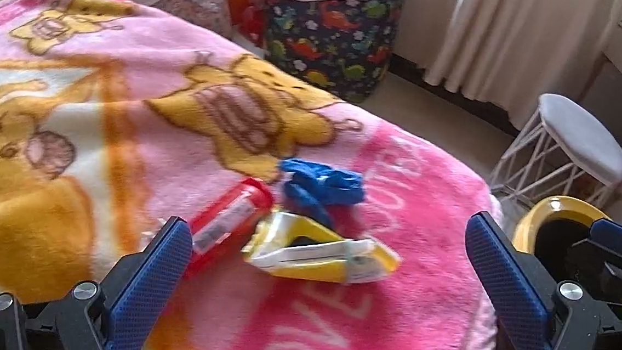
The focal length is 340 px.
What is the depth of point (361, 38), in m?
1.130
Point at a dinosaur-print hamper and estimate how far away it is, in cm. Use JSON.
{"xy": [338, 46], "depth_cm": 115.1}
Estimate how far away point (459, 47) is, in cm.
124.3
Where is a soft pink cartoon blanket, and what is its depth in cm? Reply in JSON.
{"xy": [76, 118], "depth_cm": 26.2}
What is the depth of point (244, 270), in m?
0.219
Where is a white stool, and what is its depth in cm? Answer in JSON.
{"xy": [560, 125], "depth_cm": 71.0}
